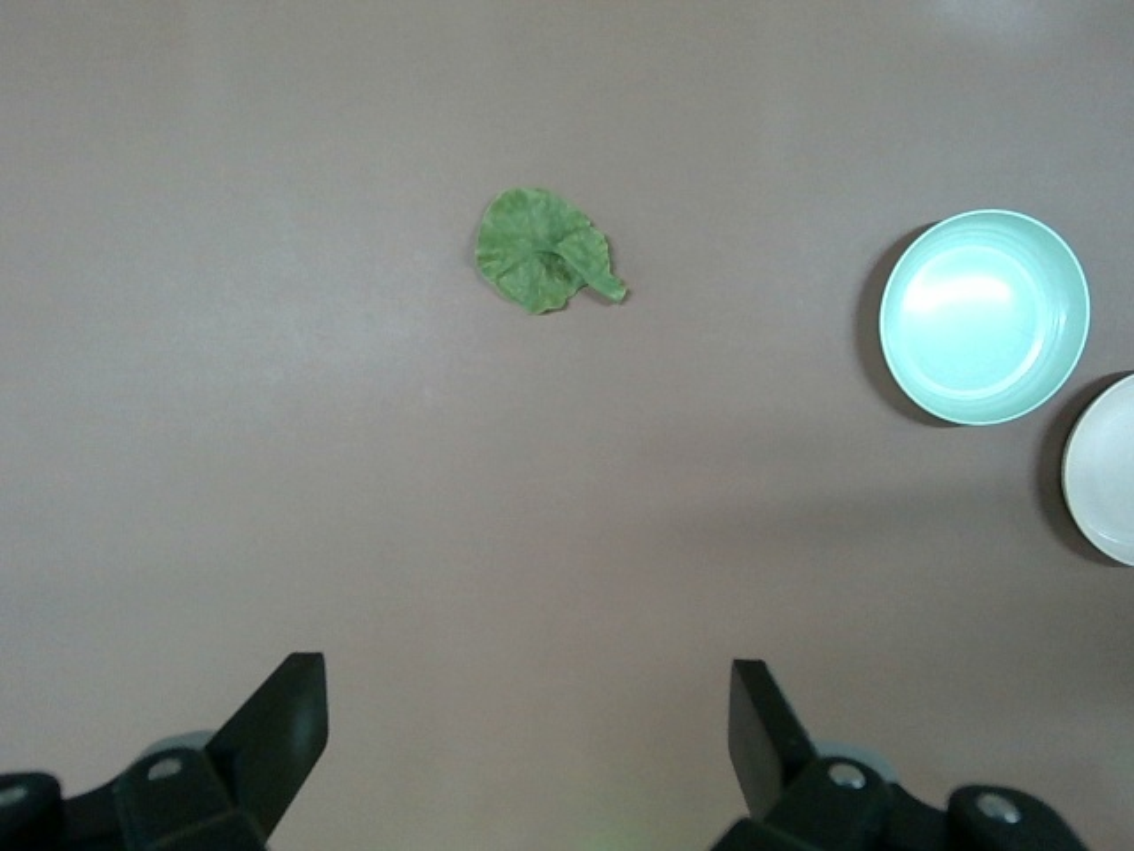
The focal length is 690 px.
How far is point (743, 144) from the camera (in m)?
0.642
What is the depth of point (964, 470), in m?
0.676
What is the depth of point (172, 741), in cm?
68.5
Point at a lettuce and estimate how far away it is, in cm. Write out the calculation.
Position in the image: (544, 252)
Opposite edges: (475, 259), (606, 238)
Apparent size = √((606 − 475)² + (259 − 238)²) = 133 px
Physical size ≈ 12.3 cm
Distance = focal length × physical size ÷ apparent size = 690 × 12.3 ÷ 133 = 63.8 cm
